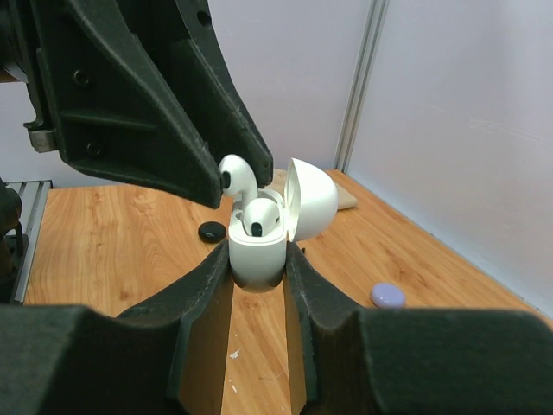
I'd like the distance from the camera to the point at (395, 193). (in mm) 825mm.
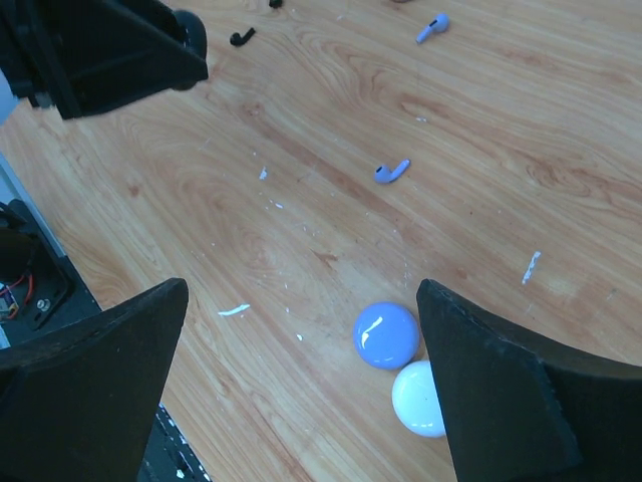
I'd like the distance from the camera to the point at (477, 215). (in mm) 305mm.
